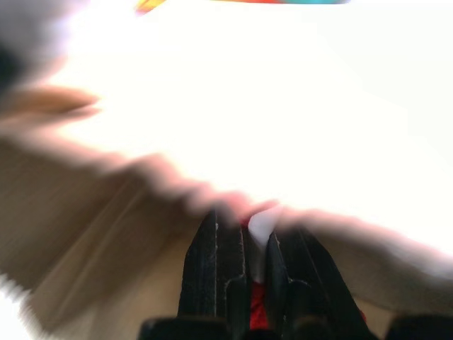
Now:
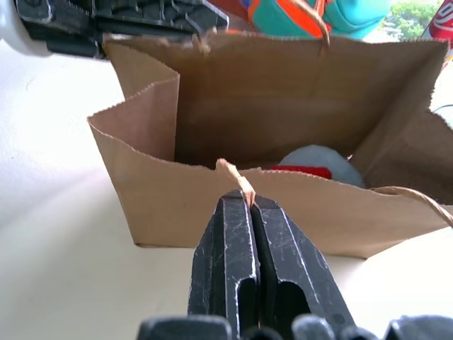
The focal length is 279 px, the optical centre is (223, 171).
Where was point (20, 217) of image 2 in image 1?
out of view
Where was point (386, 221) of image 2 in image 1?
out of view
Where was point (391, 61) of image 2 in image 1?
out of view
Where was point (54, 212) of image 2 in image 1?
out of view
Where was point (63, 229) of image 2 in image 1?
out of view
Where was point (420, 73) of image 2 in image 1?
out of view
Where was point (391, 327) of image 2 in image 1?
on the gripper
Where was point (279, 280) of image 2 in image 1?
on the gripper
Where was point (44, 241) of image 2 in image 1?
out of view
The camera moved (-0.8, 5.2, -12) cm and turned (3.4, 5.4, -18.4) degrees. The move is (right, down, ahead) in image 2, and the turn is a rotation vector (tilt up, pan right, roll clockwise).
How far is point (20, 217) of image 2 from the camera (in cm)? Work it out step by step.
In image 1: out of view, so can't triangulate
Depth ≈ 22.6 cm
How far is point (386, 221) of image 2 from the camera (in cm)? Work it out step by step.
In image 1: out of view, so can't triangulate
Depth ≈ 14.7 cm
